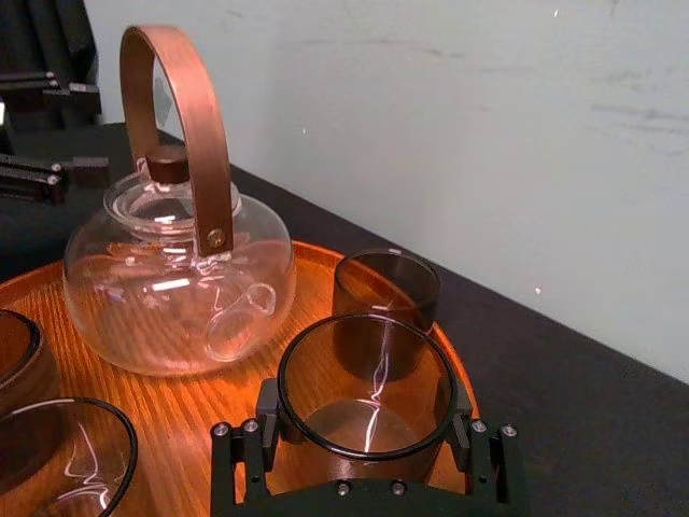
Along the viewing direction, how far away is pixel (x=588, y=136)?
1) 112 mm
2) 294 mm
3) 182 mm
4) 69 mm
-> 2
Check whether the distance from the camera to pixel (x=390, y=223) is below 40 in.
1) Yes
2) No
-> 1
